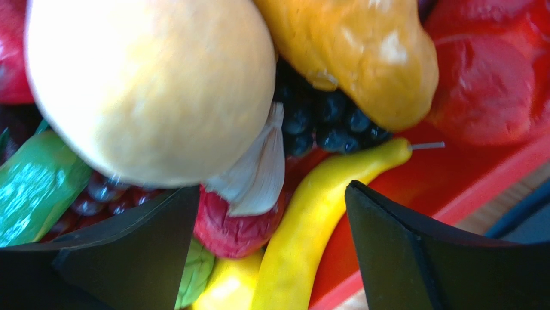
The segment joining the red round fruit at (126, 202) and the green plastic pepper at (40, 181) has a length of 59 millimeters.
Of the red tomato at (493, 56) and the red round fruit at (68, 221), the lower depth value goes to the red tomato.
